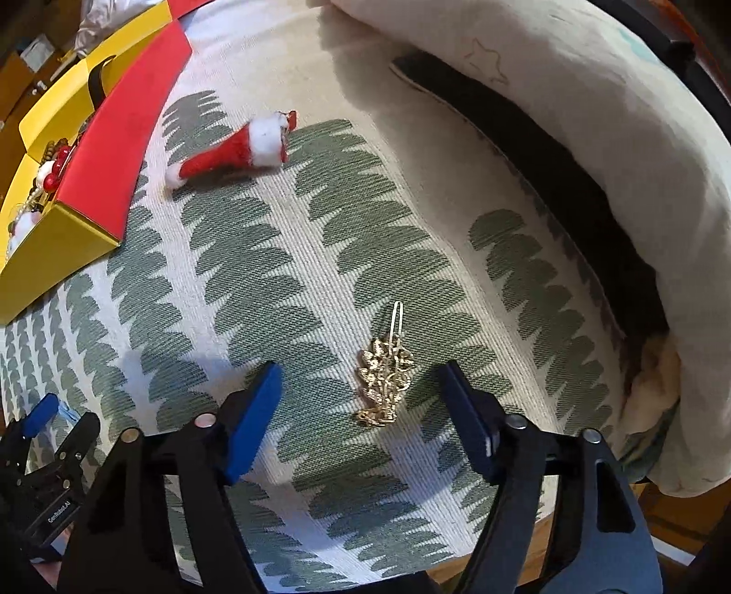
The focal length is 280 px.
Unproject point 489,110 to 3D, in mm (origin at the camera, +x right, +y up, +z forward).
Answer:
(89, 127, 151)

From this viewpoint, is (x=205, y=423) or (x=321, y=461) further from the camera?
(x=321, y=461)

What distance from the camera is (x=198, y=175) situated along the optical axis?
12.1 cm

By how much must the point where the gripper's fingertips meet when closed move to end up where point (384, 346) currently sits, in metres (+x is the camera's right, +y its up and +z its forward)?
(0.009, 0.015, -0.012)

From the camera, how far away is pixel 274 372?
10.7 centimetres

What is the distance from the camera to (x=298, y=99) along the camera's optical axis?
15.3 cm

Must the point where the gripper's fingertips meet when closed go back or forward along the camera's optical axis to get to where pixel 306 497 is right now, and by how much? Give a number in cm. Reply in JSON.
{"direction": "back", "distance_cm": 2.3}

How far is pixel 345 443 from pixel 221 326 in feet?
0.255

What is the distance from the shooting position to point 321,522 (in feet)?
0.339

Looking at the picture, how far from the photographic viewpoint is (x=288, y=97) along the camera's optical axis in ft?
0.503

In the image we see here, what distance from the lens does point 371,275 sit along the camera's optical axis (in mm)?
125

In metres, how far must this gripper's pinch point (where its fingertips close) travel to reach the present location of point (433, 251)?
0.065

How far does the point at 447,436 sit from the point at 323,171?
14.2cm

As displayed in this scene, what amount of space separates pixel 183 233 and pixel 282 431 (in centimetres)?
11.6

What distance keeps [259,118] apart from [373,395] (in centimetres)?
14.1

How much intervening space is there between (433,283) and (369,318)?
3.3 cm

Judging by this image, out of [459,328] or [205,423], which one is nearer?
[205,423]

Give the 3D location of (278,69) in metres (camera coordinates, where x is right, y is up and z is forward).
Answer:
(-0.063, 0.174, 0.161)

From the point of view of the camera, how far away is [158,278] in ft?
0.417

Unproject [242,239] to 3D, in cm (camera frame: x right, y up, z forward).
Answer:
(-5.9, 2.7, 13.1)

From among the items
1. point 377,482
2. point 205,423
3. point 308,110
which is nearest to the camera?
point 205,423

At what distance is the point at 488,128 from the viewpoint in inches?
6.10

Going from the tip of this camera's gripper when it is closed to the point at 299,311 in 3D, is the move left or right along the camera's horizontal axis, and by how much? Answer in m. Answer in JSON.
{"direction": "left", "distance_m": 0.028}

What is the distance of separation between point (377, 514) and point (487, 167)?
7.86 inches

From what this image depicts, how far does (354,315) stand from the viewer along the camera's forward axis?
0.396 feet

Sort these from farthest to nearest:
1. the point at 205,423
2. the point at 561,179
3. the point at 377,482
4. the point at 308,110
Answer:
the point at 308,110 → the point at 561,179 → the point at 377,482 → the point at 205,423

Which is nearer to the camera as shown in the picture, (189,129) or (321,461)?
(321,461)
